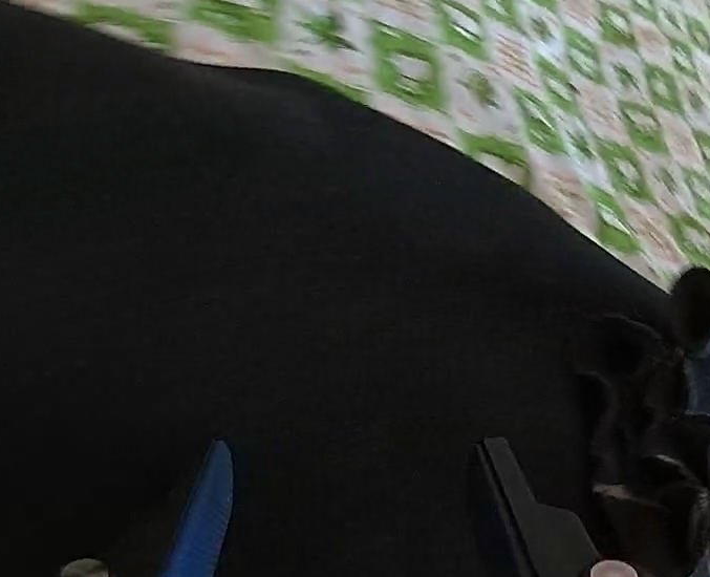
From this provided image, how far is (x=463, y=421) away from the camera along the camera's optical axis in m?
0.17

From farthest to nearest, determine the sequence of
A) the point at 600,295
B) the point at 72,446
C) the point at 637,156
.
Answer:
the point at 637,156 > the point at 600,295 > the point at 72,446

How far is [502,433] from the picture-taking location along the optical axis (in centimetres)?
17.6

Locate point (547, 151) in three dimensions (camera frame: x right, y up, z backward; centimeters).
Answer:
(9.3, 6.6, -29.6)

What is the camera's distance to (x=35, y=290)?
0.396ft

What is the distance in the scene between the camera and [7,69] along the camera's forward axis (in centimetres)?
12.9

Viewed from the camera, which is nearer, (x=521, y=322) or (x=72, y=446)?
(x=72, y=446)

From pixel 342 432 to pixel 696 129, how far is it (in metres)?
0.41

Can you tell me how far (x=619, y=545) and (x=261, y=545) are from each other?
116mm

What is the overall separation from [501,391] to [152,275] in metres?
0.10

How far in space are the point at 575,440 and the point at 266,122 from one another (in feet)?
0.43

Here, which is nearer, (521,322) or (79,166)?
(79,166)

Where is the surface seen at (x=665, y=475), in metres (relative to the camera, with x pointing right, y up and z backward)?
(0.097, -0.058, -0.179)

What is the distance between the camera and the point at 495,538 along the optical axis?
96 mm

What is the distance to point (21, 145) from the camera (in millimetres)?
126

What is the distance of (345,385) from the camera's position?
15.4cm

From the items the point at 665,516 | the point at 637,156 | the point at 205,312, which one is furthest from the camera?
the point at 637,156

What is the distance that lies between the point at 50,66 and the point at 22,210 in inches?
1.49

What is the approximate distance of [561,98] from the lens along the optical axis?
0.35 metres

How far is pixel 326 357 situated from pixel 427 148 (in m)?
0.08

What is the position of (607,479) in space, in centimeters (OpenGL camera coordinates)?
(8.0, -6.1, -18.7)

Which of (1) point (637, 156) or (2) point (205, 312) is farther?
(1) point (637, 156)

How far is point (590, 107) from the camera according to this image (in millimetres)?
369
